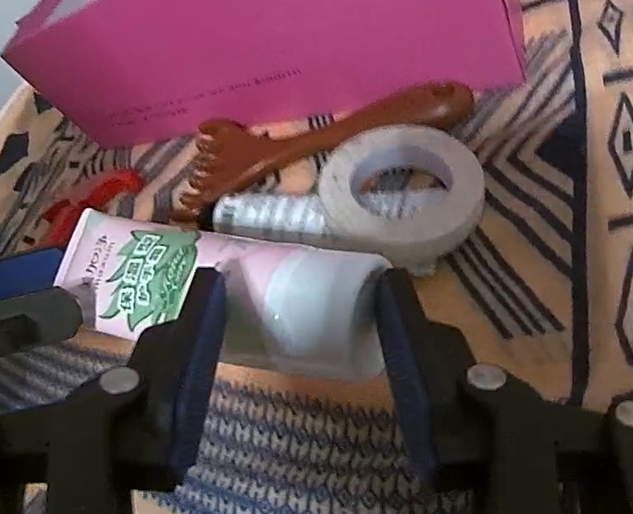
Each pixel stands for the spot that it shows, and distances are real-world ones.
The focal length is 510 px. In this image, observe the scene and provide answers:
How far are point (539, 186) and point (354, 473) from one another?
0.114m

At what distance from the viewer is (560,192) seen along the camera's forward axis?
162 mm

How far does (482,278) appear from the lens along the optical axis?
0.164 m

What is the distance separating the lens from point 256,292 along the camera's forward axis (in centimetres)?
12.6

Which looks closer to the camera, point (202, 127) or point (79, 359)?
point (79, 359)

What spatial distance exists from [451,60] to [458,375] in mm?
149

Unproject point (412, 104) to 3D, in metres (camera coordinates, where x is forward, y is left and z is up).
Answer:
(0.200, -0.040, 0.062)

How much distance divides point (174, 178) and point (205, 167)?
35mm

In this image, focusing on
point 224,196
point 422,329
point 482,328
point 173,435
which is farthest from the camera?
point 224,196

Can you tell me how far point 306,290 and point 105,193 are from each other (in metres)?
0.223

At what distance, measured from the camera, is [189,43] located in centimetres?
21.6

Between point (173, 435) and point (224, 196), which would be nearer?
point (173, 435)

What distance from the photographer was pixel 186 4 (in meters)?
0.193

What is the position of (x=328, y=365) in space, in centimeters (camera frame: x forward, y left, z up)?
(12.5, -0.3, -2.7)

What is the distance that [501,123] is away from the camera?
18.9 centimetres

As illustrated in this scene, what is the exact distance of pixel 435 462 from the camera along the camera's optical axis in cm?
7.3

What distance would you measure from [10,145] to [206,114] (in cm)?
31.5

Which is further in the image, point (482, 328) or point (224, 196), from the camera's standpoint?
point (224, 196)

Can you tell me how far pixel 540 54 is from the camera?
195 mm

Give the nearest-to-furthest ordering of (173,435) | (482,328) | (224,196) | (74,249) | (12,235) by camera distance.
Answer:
(173,435) → (482,328) → (74,249) → (224,196) → (12,235)

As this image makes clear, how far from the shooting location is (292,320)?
121 millimetres

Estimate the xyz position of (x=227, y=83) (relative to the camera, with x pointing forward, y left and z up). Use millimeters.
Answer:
(239, 44, 85)
